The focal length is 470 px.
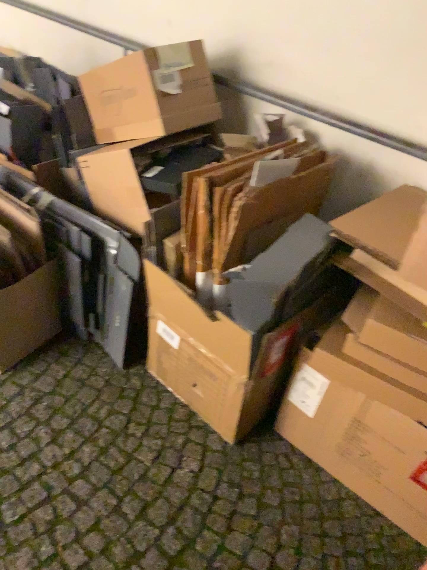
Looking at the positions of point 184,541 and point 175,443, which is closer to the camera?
point 184,541

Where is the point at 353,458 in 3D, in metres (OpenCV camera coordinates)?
(0.40, 0.52, 1.35)

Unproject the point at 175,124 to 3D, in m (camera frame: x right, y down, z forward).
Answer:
(-0.11, -0.48, 1.45)

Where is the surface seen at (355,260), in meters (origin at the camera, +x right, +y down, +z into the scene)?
(0.36, -0.05, 1.19)

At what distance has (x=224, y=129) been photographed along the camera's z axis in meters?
1.78

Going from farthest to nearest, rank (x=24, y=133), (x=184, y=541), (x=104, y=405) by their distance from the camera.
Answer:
(x=24, y=133)
(x=104, y=405)
(x=184, y=541)

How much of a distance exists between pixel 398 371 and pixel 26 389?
45.9 inches

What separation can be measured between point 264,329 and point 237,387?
269mm

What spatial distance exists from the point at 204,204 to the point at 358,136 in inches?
23.0

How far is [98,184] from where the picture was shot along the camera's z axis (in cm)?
159

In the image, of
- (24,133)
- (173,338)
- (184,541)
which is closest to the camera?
(184,541)

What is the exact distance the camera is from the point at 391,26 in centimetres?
129

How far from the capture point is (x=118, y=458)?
1401 mm

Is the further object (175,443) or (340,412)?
(175,443)

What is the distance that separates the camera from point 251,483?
1.40 metres

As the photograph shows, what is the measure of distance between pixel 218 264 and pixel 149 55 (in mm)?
916

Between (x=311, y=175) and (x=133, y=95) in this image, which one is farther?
(x=133, y=95)

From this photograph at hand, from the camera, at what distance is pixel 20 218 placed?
1.52 meters

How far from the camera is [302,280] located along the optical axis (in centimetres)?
117

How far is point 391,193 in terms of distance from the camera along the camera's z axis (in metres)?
1.33

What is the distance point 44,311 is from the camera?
5.27 ft

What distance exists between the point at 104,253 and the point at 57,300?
30 centimetres

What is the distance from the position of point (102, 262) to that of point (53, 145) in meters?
0.51
